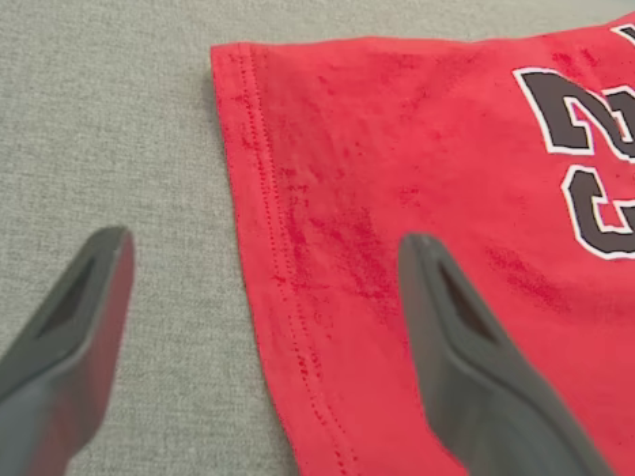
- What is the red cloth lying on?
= The red cloth is lying on a grey, woven-looking surface.
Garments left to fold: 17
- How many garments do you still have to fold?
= I still have 17 garments to fold.
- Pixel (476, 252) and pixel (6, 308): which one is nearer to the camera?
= pixel (6, 308)
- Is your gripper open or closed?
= It is open.
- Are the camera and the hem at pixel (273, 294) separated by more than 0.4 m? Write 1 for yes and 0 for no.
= 0
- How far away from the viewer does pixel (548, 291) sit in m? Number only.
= 0.254
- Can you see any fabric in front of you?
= Yes, I can see fabric in front of me.
